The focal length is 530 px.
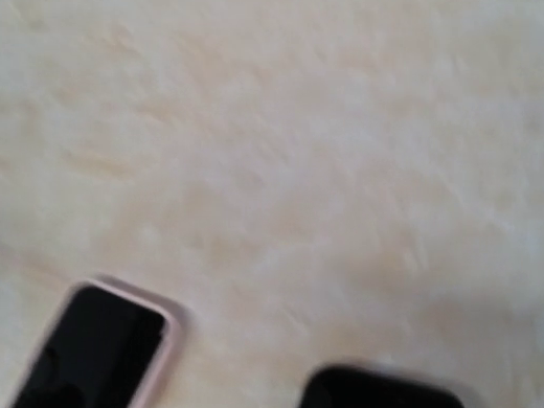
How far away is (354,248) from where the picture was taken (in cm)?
28.5

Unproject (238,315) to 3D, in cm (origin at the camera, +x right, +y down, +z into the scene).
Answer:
(-1.8, 5.9, 27.9)

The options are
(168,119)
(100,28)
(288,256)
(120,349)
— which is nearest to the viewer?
(120,349)

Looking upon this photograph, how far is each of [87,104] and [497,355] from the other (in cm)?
32.7

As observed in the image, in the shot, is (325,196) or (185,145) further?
(185,145)

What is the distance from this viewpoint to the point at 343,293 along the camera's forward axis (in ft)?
0.90

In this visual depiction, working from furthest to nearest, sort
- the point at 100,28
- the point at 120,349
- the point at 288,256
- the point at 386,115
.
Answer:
the point at 100,28, the point at 386,115, the point at 288,256, the point at 120,349

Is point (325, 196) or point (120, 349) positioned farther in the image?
point (325, 196)

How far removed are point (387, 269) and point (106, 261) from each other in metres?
0.17

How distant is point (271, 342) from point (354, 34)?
0.742 feet

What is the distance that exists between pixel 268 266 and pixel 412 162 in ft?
0.34

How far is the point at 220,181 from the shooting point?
32.7 cm

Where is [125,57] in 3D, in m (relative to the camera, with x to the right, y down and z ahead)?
(-0.118, -0.118, 0.411)

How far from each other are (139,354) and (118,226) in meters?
0.09

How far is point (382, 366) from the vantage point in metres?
0.25

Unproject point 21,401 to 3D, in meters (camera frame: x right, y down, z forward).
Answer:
(-0.136, 0.108, 0.265)

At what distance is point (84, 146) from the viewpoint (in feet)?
1.21

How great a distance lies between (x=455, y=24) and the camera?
1.165 ft

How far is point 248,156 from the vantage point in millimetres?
332

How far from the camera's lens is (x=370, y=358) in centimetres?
25.3

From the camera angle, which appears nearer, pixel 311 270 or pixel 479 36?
pixel 311 270

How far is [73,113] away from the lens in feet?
1.28

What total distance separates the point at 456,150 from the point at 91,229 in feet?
0.75
